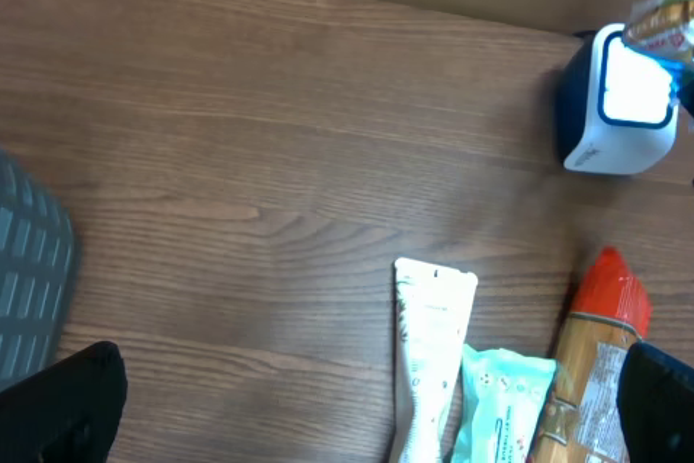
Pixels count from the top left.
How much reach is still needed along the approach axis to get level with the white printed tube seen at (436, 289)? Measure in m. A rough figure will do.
0.27
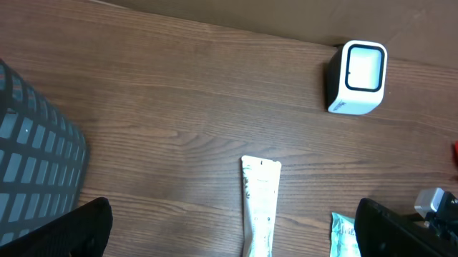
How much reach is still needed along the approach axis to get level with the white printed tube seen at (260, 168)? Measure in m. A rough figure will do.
0.27
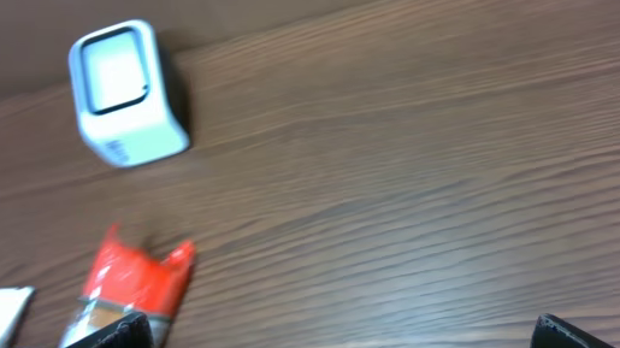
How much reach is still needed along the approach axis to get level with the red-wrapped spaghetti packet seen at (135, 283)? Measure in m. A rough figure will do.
0.18
